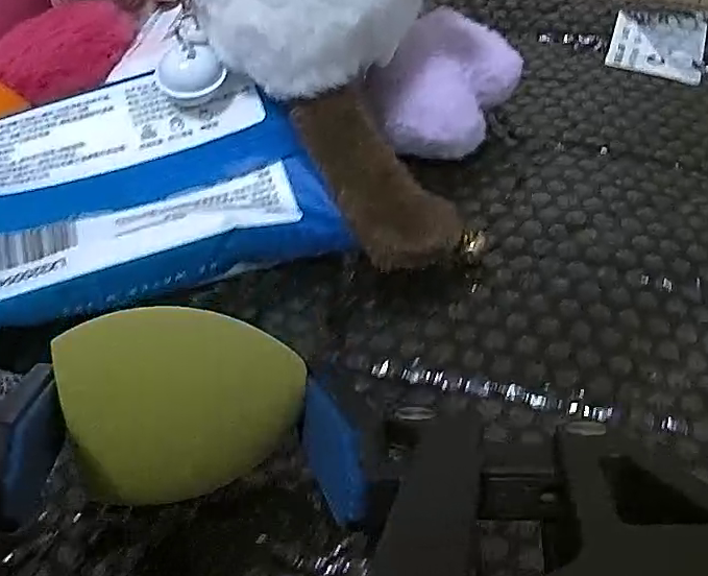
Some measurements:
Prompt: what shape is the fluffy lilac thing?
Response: roughly heart-shaped

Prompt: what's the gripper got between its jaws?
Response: a smooth yellow-green sponge-like object

Prompt: What depth would a depth sensor at the camera report for point (227, 108)?
Response: 224 mm

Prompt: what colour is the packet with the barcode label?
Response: blue and white

